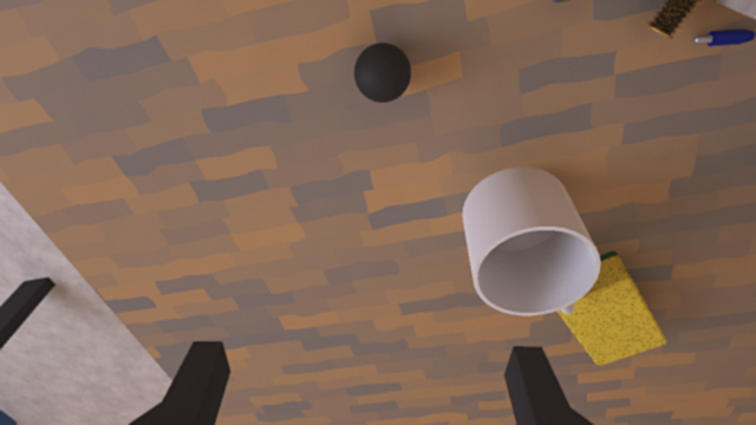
> Would you need to slide right to line up with the sponge at <613, 315>? (yes/no)
yes
> Need the left-right offset of the mug at <528, 257> wrt the fingertips. I need it in m.
0.140 m to the right
> After a 0.5 m push forward along its pointing axis, is the end effector still shy of the plug at <725, 37>? (yes/no)
no
> What is the forward (approach-axis) distance from the jaw tips to the ball at <382, 72>? I need it in m.
~0.213 m
